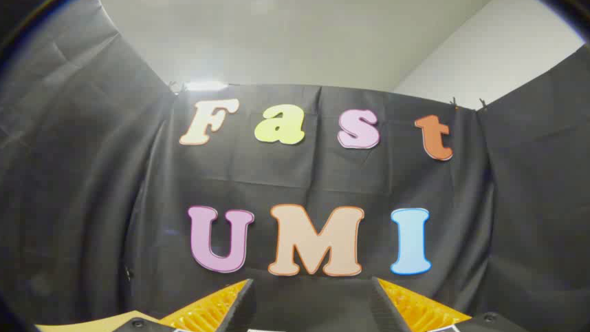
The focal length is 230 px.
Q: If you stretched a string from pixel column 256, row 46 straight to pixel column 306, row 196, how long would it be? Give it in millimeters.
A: 2370 mm
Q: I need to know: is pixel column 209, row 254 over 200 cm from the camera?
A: no
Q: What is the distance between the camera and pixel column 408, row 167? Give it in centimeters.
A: 91.1 cm
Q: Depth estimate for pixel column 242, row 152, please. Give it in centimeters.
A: 105.0 cm
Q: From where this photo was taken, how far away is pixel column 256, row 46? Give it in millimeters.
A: 2344 mm
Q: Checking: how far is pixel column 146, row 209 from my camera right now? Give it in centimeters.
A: 93.1 cm
